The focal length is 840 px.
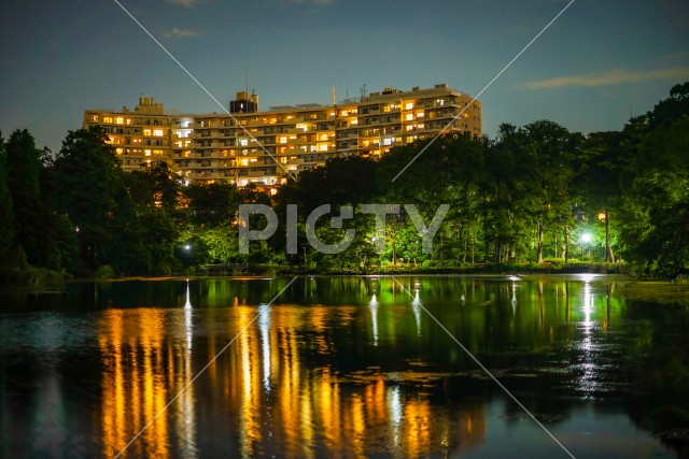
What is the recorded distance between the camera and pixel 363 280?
7481cm

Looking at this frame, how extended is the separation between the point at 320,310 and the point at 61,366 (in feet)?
60.1

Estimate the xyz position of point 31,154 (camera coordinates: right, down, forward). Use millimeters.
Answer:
(-26545, -6396, 71500)

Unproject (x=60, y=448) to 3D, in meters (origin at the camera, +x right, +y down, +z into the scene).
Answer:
(-4.44, 3.44, 13.20)

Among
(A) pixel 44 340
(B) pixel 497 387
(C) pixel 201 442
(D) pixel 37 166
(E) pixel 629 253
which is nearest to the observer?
(C) pixel 201 442

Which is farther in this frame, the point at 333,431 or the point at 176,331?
the point at 176,331

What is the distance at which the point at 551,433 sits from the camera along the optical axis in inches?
548

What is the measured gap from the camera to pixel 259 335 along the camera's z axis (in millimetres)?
27578

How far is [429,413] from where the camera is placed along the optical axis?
50.3ft

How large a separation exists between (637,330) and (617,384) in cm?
1064

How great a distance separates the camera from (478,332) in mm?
28062

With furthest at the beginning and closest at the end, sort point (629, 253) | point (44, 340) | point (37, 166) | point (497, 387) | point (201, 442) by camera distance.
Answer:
point (37, 166)
point (629, 253)
point (44, 340)
point (497, 387)
point (201, 442)

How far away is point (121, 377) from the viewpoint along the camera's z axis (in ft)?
63.6

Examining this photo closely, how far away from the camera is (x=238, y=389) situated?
1769cm

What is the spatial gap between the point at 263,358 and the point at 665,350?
10948 mm

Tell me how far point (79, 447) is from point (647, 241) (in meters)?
40.0

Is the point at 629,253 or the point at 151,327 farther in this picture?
the point at 629,253

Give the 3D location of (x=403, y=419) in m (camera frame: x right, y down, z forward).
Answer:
(1.03, 3.35, 14.82)

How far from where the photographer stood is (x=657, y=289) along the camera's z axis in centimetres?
5009

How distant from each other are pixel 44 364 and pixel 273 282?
50.4 metres

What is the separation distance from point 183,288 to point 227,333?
33743 mm

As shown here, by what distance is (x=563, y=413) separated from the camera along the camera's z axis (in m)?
15.4

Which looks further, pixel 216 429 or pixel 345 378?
pixel 345 378
